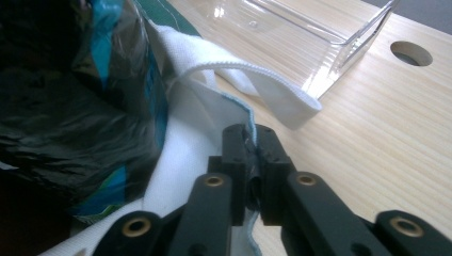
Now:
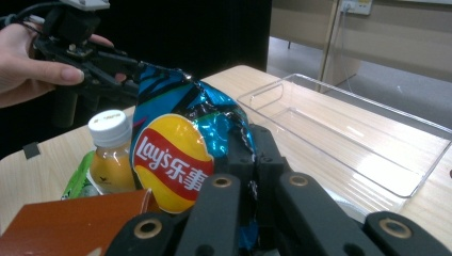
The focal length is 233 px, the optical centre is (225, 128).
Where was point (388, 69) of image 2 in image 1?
out of view
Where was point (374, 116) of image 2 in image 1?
out of view
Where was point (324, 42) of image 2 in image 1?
out of view
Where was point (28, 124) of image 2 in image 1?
out of view
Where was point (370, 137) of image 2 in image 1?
[314, 10]
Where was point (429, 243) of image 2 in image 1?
on the gripper
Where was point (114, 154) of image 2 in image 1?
out of view
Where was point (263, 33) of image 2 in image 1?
out of view
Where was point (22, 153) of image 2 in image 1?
out of view
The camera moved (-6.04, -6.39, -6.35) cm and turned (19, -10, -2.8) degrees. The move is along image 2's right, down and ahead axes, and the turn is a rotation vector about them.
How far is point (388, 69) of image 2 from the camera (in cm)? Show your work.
Same point in image 1: out of view, so can't triangulate
Depth ≈ 205.1 cm
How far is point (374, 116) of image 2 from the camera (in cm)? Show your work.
Same point in image 1: out of view, so can't triangulate
Depth ≈ 45.1 cm
